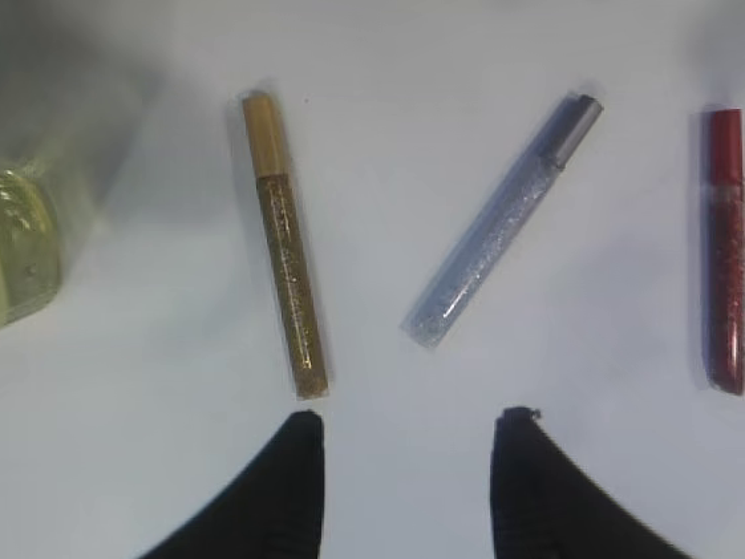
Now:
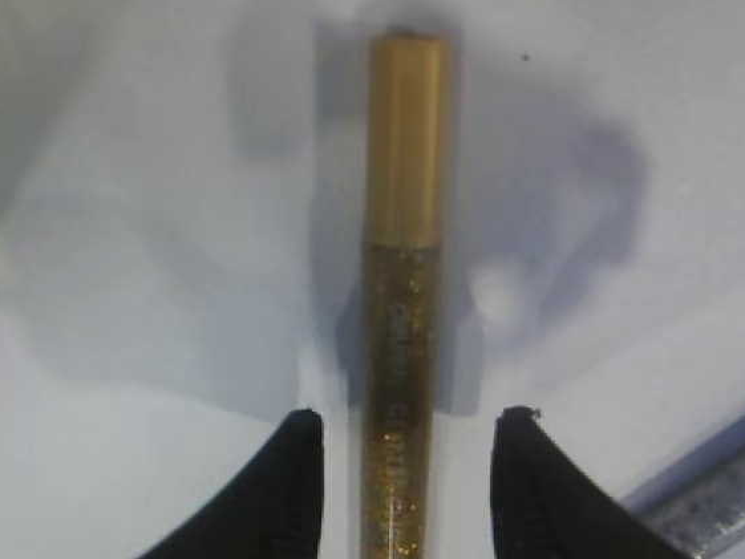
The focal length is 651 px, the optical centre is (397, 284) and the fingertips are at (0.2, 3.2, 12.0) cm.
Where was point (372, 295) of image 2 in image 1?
[263, 198]
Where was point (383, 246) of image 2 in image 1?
[263, 177]
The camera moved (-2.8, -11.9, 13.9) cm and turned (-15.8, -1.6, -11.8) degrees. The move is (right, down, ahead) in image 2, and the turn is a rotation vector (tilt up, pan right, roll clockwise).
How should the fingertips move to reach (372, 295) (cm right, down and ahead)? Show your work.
In image 1: (263, 198)
Lens distortion: small
Corrected for the turn = (263, 198) rotated by (15.8, 1.6, 11.8) degrees = (313, -21)
Disparity in y = -21 - 295 = -316 px
Pixels from centre = -21 - 284 = -305 px
Depth = (focal length × move down - pixels from centre × move ahead) / disparity = (651 × (-11.9) - (-305) × 13.9) / (-316) = (-7746.9 - (-4239.5)) / (-316) = -3507.4 / (-316) = 11.1 cm
Right of the camera = (x - centre x) × depth / focal length = (372 - 397) × 11.1 / 651 = -0.4 cm
Down from the camera = (y - centre y) × depth / focal length = (295 - 284) × 11.1 / 651 = 0.2 cm
Offset = (right, down, depth) - fingertips = (-0.4, 0.2, 11.1) - (0.2, 3.2, 12.0) = (-0.6, -3.0, -0.9) cm
Between the fingers? no
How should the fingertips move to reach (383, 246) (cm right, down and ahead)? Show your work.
In image 1: (263, 177)
Lens distortion: small
Corrected for the turn = (263, 177) rotated by (15.8, 1.6, 11.8) degrees = (316, -46)
Disparity in y = -46 - 246 = -292 px
Pixels from centre = -46 - 284 = -330 px
Depth = (focal length × move down - pixels from centre × move ahead) / disparity = (651 × (-11.9) - (-330) × 13.9) / (-292) = (-7746.9 - (-4587)) / (-292) = -3159.9 / (-292) = 10.8 cm
Right of the camera = (x - centre x) × depth / focal length = (383 - 397) × 10.8 / 651 = -0.2 cm
Down from the camera = (y - centre y) × depth / focal length = (246 - 284) × 10.8 / 651 = -0.6 cm
Offset = (right, down, depth) - fingertips = (-0.2, -0.6, 10.8) - (0.2, 3.2, 12.0) = (-0.4, -3.8, -1.2) cm
Between the fingers? no
